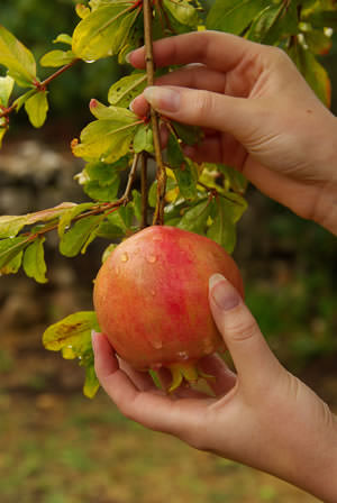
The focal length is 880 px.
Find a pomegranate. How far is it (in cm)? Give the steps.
Position in the image: (162, 300)
Edges: (167, 226), (170, 390)
Size in pixels = sqrt((170 - 167)**2 + (390 - 226)**2) = 164 px
Actual size ~ 9.2 cm
Distance = focal length * actual size / size in pixels = 880 * 9.2 / 164 = 49.4 cm
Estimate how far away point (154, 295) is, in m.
0.486
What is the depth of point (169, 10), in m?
0.568
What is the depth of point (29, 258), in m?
0.561
